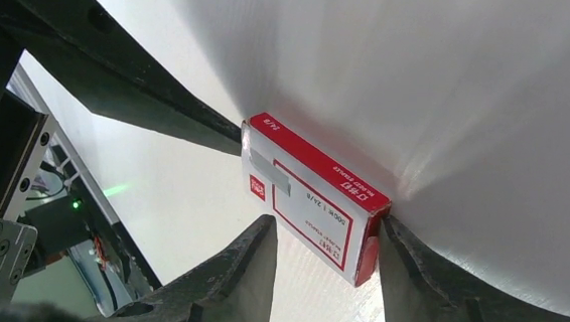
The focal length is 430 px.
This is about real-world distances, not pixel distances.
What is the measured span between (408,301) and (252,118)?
0.106 meters

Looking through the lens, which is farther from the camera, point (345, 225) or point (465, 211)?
point (345, 225)

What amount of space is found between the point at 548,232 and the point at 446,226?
0.031 meters

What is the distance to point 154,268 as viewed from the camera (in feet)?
1.507

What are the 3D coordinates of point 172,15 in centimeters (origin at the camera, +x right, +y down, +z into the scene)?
(-5.3, -7.0, 21.8)

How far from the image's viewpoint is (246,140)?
7.01 inches

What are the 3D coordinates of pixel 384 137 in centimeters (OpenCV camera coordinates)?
(3.1, -0.7, 13.3)

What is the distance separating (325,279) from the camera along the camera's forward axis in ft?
0.638

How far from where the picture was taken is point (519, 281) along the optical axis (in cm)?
11.2

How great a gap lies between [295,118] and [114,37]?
0.220 feet

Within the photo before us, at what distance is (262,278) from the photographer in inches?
4.49

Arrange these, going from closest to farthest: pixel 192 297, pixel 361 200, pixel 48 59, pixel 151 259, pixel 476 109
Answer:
pixel 192 297
pixel 476 109
pixel 361 200
pixel 48 59
pixel 151 259

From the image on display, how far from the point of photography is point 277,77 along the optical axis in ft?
0.551

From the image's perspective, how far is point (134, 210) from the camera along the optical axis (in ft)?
1.406

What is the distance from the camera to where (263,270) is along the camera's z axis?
11.7cm

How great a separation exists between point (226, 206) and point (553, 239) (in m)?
0.183

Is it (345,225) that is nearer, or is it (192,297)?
(192,297)

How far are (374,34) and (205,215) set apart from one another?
19.2 centimetres

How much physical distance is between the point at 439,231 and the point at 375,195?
0.024 m

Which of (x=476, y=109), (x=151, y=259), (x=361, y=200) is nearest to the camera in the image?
(x=476, y=109)

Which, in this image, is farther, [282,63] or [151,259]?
[151,259]

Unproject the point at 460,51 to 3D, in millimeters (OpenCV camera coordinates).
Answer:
(43, -27, 103)

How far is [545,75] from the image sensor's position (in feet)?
0.291
